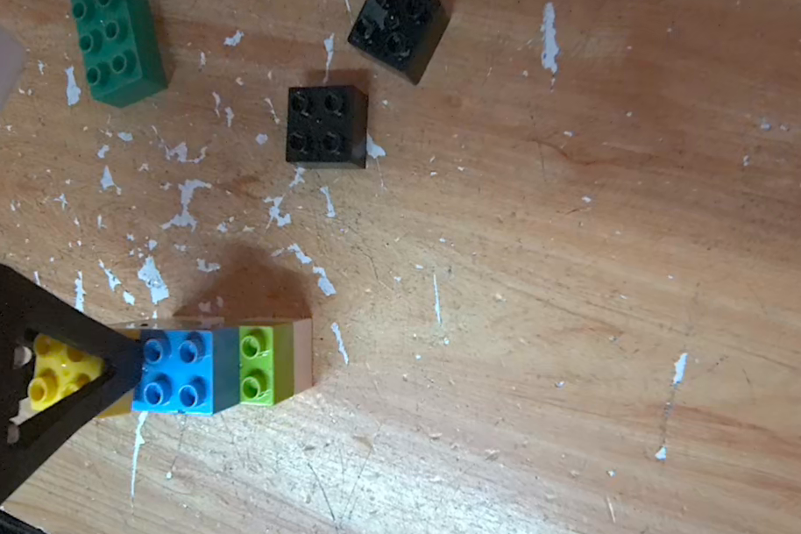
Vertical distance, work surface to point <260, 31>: 0.0 centimetres.
